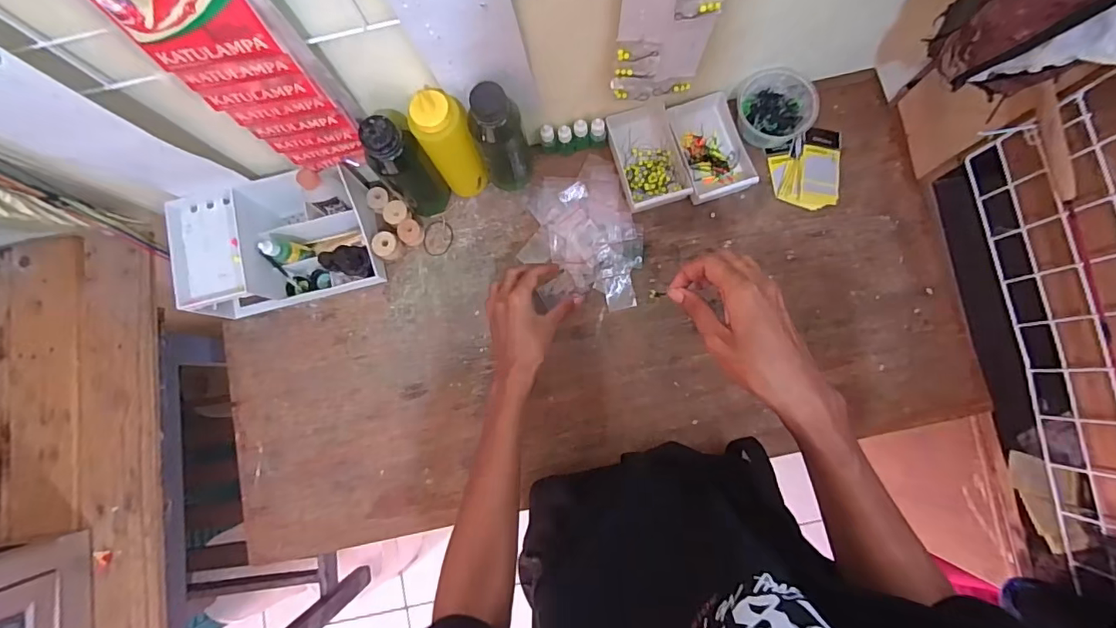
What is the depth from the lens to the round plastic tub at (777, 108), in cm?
66.9
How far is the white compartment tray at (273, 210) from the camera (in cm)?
65.5
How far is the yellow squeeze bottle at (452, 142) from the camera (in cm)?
61.9
